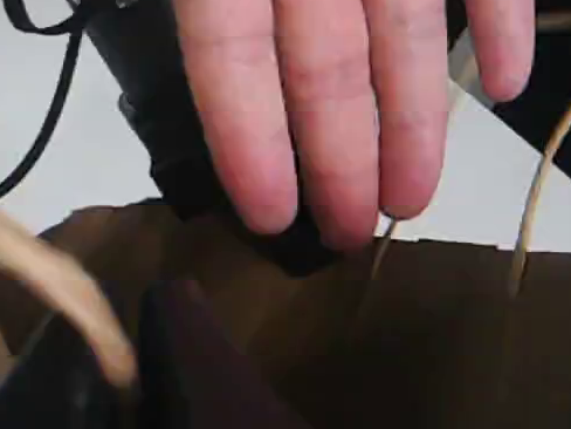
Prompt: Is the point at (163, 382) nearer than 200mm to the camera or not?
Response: yes

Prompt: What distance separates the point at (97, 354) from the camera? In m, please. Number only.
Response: 0.097

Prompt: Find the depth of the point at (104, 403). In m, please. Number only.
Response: 0.093

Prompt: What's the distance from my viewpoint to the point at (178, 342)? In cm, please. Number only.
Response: 10.0

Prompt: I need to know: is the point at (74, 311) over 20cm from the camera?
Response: no

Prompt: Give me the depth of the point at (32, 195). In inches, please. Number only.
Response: 24.5

